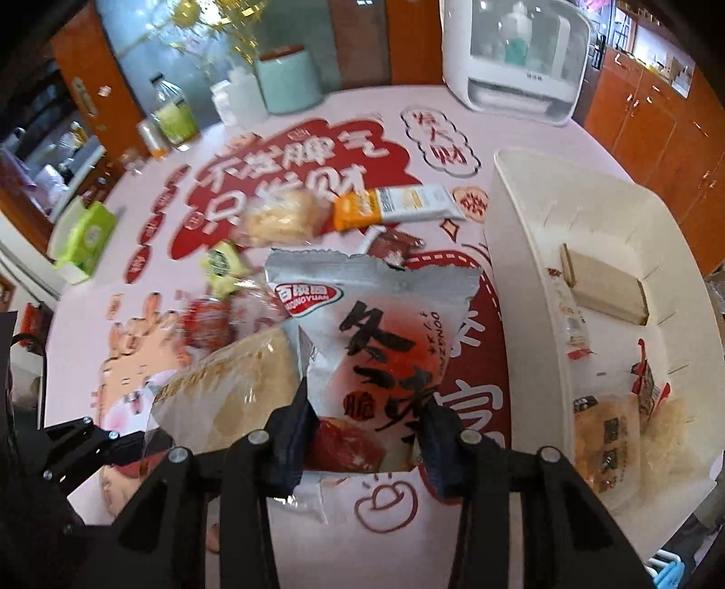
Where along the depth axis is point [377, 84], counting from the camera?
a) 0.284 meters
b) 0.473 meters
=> b
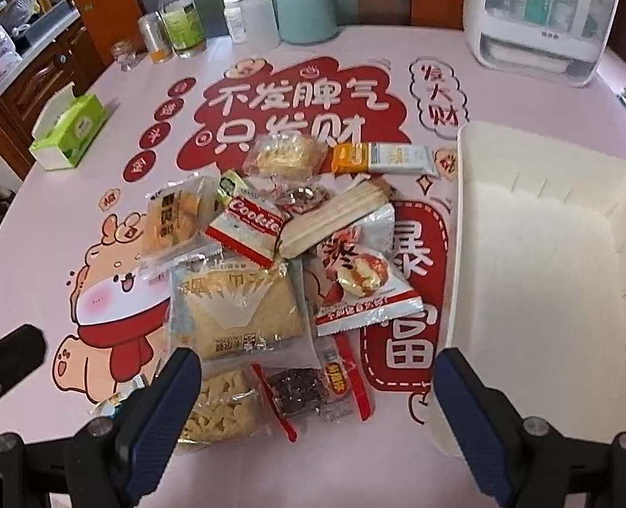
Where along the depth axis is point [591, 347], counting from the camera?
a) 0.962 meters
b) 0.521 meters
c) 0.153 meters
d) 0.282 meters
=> d
